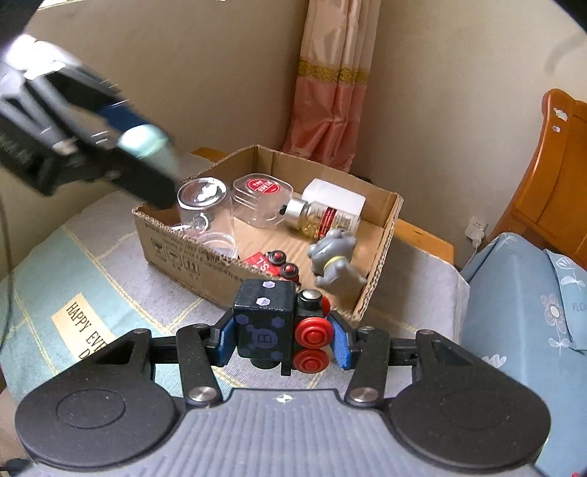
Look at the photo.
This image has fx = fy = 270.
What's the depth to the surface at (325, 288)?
About 257 mm.

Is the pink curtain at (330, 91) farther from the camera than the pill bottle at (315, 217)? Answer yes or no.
yes

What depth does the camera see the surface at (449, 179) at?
Roughly 954 mm from the viewpoint.

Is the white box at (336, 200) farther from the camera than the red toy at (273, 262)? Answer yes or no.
yes

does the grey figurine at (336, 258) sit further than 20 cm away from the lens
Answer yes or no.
yes

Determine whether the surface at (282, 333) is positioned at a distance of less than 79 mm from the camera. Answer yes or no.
no

